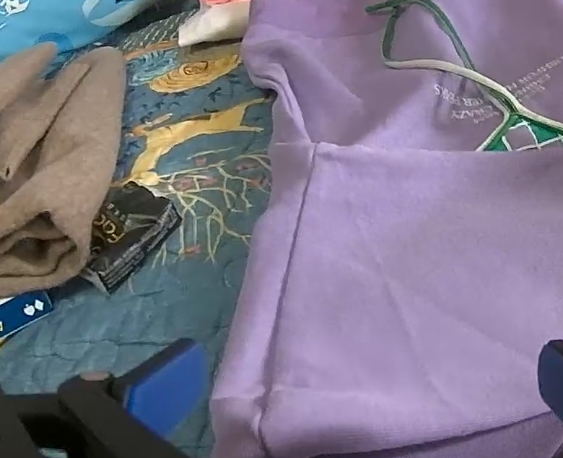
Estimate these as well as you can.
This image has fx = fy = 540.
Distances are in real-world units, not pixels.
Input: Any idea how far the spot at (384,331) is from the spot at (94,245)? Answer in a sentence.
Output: A straight line from the spot at (384,331) to the spot at (94,245) would be 18.0 cm long.
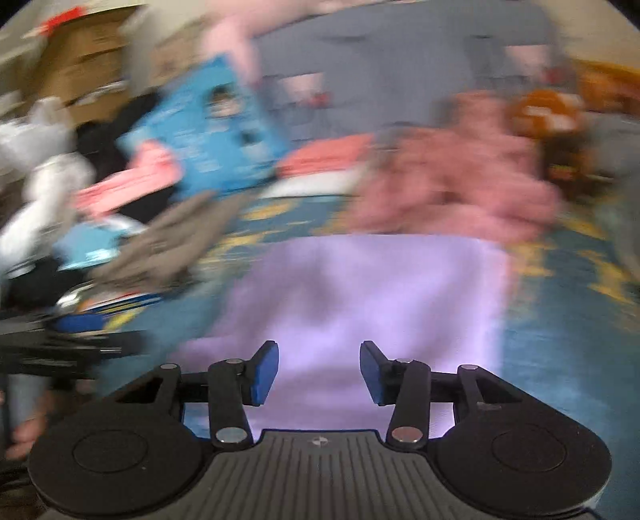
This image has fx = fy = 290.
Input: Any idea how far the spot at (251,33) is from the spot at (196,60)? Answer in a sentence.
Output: A straight line from the spot at (251,33) to the spot at (196,60) would be 33.4 cm long.
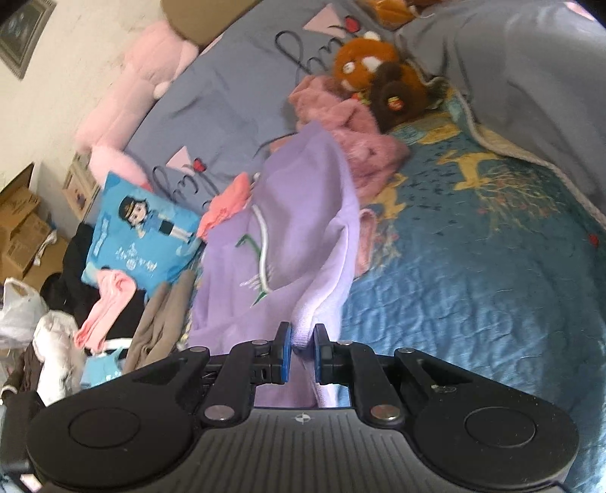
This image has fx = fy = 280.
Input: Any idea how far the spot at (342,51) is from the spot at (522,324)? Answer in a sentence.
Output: A straight line from the spot at (342,51) to the spot at (522,324) would be 59.5 cm long.
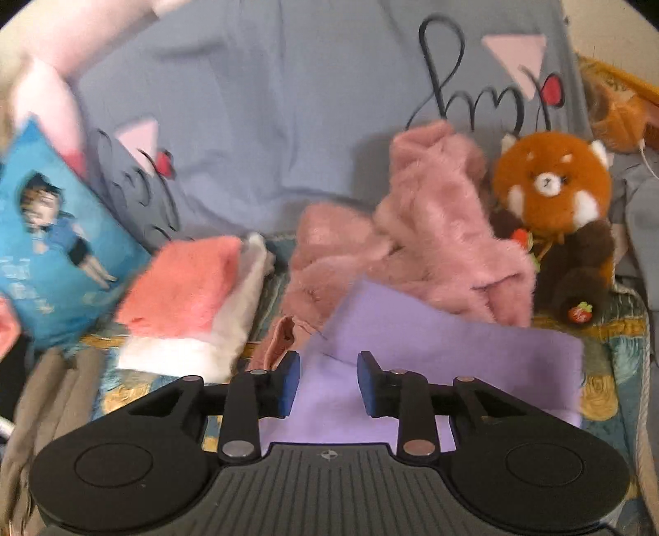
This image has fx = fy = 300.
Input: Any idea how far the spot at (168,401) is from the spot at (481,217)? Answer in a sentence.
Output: A straight line from the spot at (168,401) to the spot at (481,217) would be 32.2 cm long.
